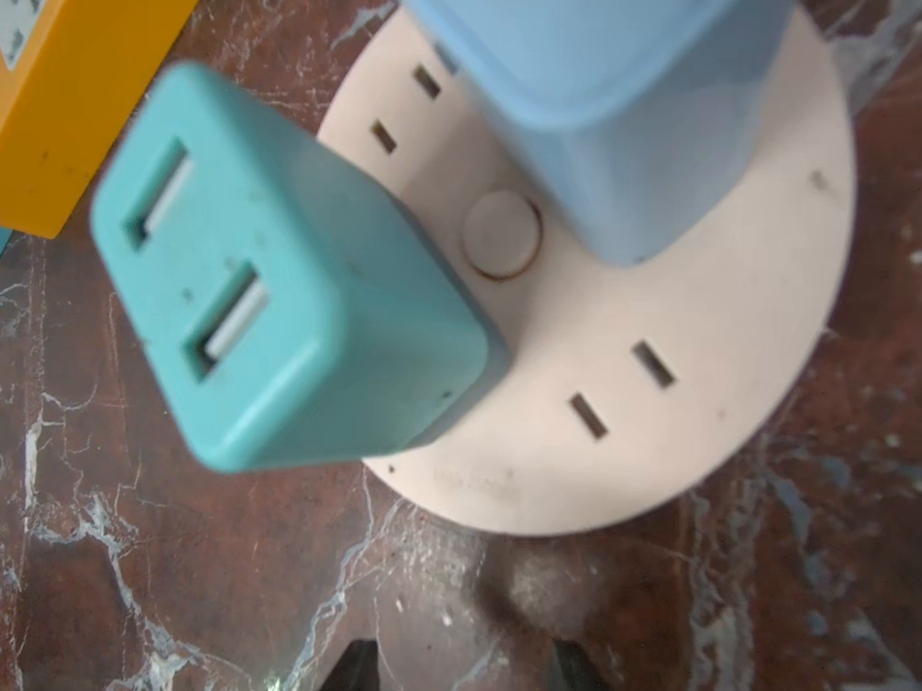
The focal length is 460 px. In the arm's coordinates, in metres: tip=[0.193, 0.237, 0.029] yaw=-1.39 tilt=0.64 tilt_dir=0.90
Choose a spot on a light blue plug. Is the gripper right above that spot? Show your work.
Light blue plug: at (601, 105)
Going straight down, the gripper lands at: (502, 616)
Offset right in the image ≈ 0.036 m
Offset up in the image ≈ 0.073 m
Image right, in the arm's axes = (cos(yaw), sin(yaw)) = (cos(-1.39), sin(-1.39)) = (0.180, -0.984)
Image up, in the arm's axes = (-sin(yaw), cos(yaw)) = (0.984, 0.180)
Move = offset right × image right + offset up × image up = 0.036 × (0.180, -0.984) + 0.073 × (0.984, 0.180) = (0.078, -0.022) m
Goal = tip + move = (0.193, 0.237) + (0.078, -0.022) = (0.271, 0.215) m
Length of the move = √(0.078² + (-0.022)²) = 0.081 m
Lined up (within 0.02 m)? 0.081 ≥ 0.02, so no
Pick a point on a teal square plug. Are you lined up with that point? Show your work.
Teal square plug: at (288, 283)
Going straight down, the gripper lands at: (502, 616)
Offset right in the image ≈ 0.007 m (as if seen from straight overhead; perspective puts the point's pixel left of the landing spot)
Offset up in the image ≈ 0.061 m
Image right, in the arm's axes = (cos(yaw), sin(yaw)) = (cos(-1.39), sin(-1.39)) = (0.180, -0.984)
Image up, in the arm's axes = (-sin(yaw), cos(yaw)) = (0.984, 0.180)
Move = offset right × image right + offset up × image up = 0.007 × (0.180, -0.984) + 0.061 × (0.984, 0.180) = (0.061, 0.004) m
Goal = tip + move = (0.193, 0.237) + (0.061, 0.004) = (0.254, 0.241) m
Length of the move = √(0.061² + 0.004²) = 0.061 m
Lined up (within 0.02 m)? 0.061 ≥ 0.02, so no
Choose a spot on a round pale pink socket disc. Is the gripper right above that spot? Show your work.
Round pale pink socket disc: at (705, 326)
Going straight down, the gripper lands at: (502, 616)
Offset right in the image ≈ 0.044 m
Offset up in the image ≈ 0.062 m
Image right, in the arm's axes = (cos(yaw), sin(yaw)) = (cos(-1.39), sin(-1.39)) = (0.180, -0.984)
Image up, in the arm's axes = (-sin(yaw), cos(yaw)) = (0.984, 0.180)
Move = offset right × image right + offset up × image up = 0.044 × (0.180, -0.984) + 0.062 × (0.984, 0.180) = (0.069, -0.032) m
Goal = tip + move = (0.193, 0.237) + (0.069, -0.032) = (0.262, 0.205) m
Length of the move = √(0.069² + (-0.032)²) = 0.076 m
Lined up (within 0.02 m)? 0.076 ≥ 0.02, so no
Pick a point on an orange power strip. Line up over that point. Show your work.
Orange power strip: at (56, 91)
Going straight down, the gripper lands at: (502, 616)
Offset right in the image ≈ -0.157 m
Offset up in the image ≈ 0.150 m
Image right, in the arm's axes = (cos(yaw), sin(yaw)) = (cos(-1.39), sin(-1.39)) = (0.180, -0.984)
Image up, in the arm's axes = (-sin(yaw), cos(yaw)) = (0.984, 0.180)
Move = offset right × image right + offset up × image up = -0.157 × (0.180, -0.984) + 0.150 × (0.984, 0.180) = (0.119, 0.181) m
Goal = tip + move = (0.193, 0.237) + (0.119, 0.181) = (0.312, 0.418) m
Length of the move = √(0.119² + 0.181²) = 0.217 m
Lined up before the move (within 0.02 m)? 0.217 ≥ 0.02, so no
